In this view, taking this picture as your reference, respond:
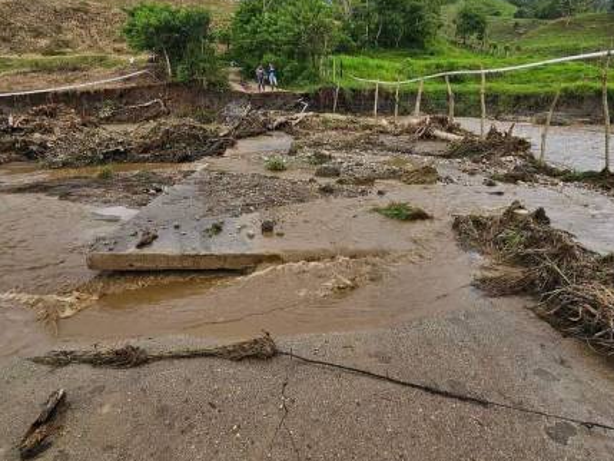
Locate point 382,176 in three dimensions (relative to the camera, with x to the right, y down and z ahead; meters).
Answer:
(1.70, -1.20, 8.54)

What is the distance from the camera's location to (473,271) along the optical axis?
4340 mm

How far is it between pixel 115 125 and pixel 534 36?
168 ft

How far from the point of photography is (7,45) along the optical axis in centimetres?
2747

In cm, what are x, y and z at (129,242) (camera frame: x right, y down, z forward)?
(-209, 14, 474)

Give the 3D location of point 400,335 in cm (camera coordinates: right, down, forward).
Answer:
(79, 88, 327)

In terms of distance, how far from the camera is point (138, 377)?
2.89 m

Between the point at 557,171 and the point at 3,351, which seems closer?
the point at 3,351

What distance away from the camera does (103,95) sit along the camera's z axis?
1806cm

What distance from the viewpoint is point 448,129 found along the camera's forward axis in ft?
47.8

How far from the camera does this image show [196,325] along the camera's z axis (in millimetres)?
3600

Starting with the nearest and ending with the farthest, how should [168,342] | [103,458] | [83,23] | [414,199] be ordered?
[103,458] < [168,342] < [414,199] < [83,23]

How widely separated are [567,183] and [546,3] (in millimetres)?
68615

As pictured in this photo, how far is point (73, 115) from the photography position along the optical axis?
14.6 m

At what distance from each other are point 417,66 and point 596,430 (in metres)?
30.5

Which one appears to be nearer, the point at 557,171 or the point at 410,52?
the point at 557,171

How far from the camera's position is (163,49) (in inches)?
777

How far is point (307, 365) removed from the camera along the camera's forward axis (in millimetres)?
2940

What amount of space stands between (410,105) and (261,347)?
22538 millimetres

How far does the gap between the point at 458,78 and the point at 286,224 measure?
27.7 meters

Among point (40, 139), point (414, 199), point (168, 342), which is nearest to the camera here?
point (168, 342)

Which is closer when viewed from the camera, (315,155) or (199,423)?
(199,423)

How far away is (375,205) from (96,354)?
15.0ft
